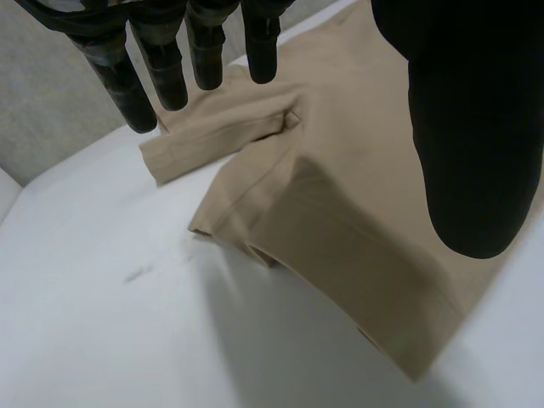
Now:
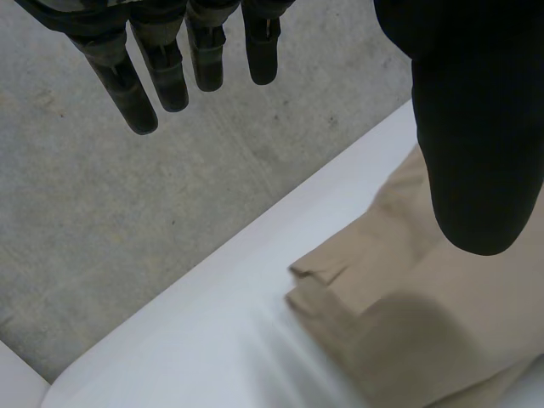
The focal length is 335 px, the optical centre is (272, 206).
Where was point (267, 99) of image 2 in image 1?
out of view
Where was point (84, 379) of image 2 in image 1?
[53, 181]
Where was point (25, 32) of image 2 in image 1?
out of view
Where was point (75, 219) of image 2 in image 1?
[35, 36]
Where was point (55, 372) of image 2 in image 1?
[26, 179]
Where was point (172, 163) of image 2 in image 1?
out of view
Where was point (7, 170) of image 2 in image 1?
out of view
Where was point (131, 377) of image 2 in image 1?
[94, 177]
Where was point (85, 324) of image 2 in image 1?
[51, 142]
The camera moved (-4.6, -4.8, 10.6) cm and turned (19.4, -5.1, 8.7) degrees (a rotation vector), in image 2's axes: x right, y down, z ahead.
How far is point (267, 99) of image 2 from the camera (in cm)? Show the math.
In image 1: out of view, so can't triangulate
Depth by eye ≈ 71.6 cm
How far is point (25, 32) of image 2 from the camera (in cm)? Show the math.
In image 1: out of view, so can't triangulate
Depth by eye ≈ 56.5 cm
